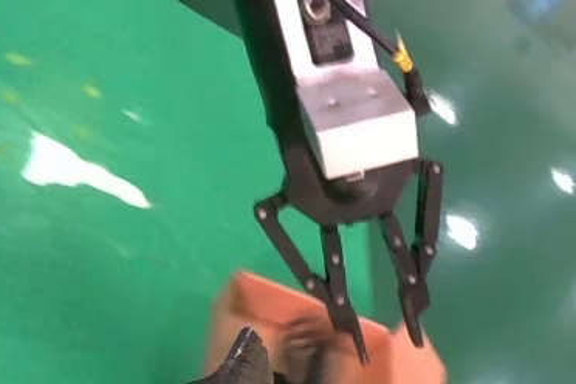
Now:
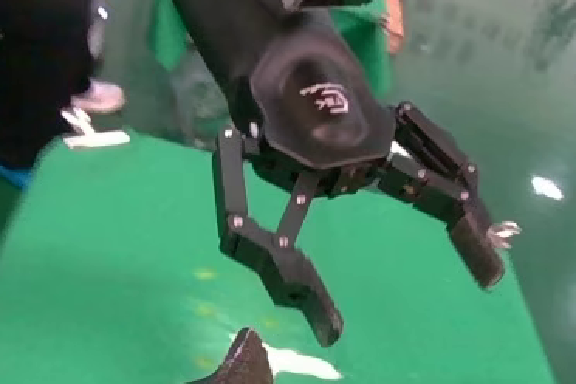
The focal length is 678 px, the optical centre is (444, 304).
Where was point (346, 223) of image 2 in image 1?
[199, 59]
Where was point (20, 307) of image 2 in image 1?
out of view
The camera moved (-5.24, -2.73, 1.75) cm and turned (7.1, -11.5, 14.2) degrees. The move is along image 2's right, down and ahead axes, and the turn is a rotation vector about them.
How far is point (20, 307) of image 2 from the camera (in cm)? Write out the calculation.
Same point in image 1: out of view, so can't triangulate
Depth ≈ 62.4 cm
